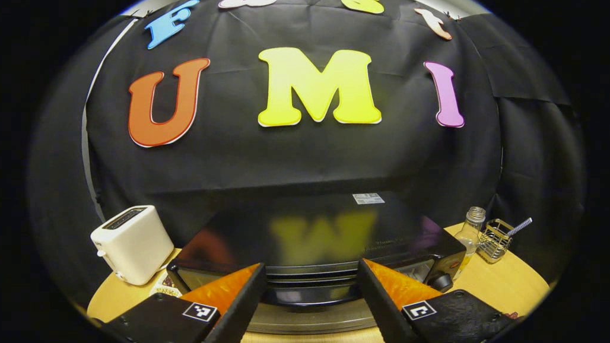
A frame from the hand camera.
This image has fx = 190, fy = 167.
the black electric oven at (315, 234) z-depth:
193 mm.
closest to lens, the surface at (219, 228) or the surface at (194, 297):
The surface at (194, 297).
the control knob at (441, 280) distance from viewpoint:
131 mm.
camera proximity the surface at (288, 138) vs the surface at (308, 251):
The surface at (308, 251).
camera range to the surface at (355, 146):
490 mm.
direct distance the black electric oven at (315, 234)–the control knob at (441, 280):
161 mm.
